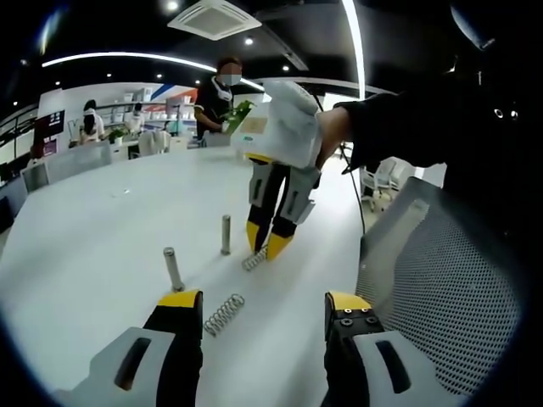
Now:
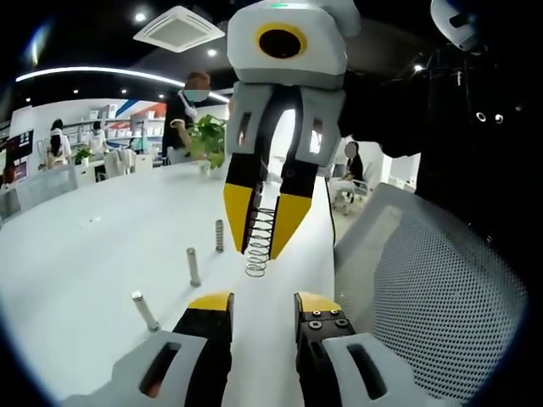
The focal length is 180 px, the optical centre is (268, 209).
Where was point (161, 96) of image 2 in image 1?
[197, 82]
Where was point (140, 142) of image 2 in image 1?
[175, 124]
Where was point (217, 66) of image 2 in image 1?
[253, 55]
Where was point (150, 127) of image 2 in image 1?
[186, 111]
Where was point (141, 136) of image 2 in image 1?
[176, 120]
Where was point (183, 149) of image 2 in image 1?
[219, 134]
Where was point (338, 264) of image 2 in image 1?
[363, 253]
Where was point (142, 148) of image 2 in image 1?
[177, 131]
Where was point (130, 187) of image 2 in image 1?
[163, 166]
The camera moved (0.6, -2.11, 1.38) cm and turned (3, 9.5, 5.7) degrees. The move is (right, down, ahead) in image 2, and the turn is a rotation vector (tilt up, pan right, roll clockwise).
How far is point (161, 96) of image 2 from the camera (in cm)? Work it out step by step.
Match in image 1: (197, 82)
Lens distortion: too large to triangulate
Estimated depth: about 355.6 cm
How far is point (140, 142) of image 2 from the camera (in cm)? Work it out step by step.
Match in image 1: (175, 124)
Lens distortion: too large to triangulate
Estimated depth: about 308.5 cm
